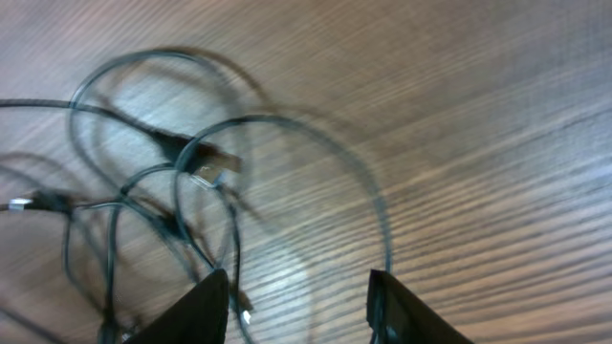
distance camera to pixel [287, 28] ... 14.9 cm
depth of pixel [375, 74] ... 14.9 cm
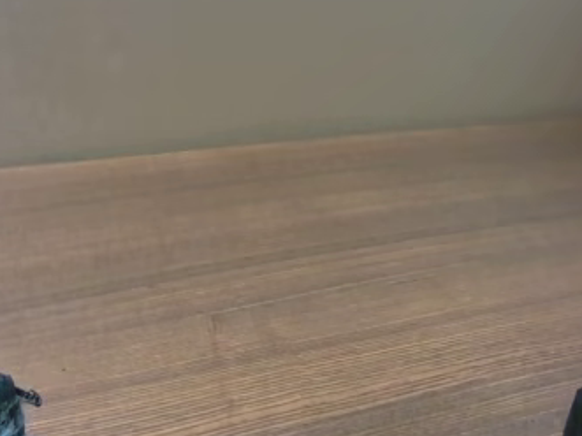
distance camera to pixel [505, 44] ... 69.3 cm
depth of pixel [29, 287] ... 40.7 cm
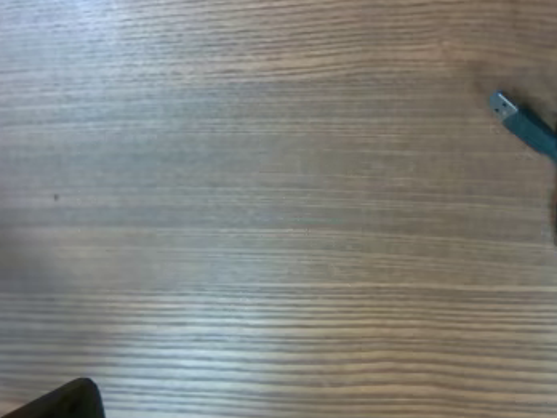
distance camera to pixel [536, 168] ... 25.1 cm
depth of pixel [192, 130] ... 29.8 cm
